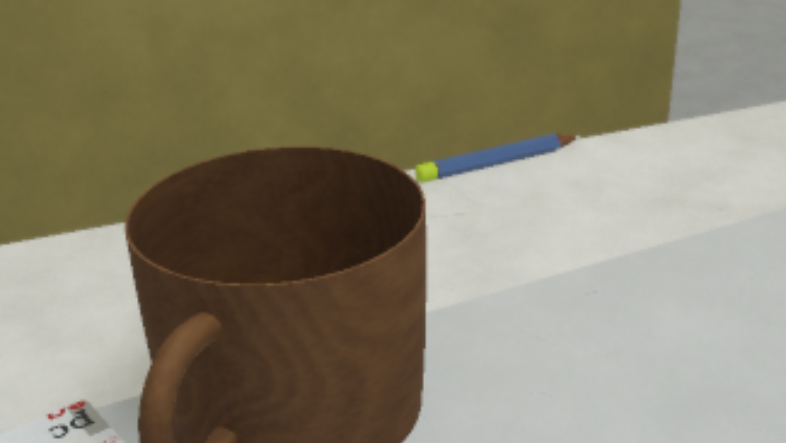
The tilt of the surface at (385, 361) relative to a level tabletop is 88°.
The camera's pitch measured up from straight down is 62°.
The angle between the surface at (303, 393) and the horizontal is 88°.
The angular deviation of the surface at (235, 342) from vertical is 1°.
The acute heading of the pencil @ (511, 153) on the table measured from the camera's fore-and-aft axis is 66°.
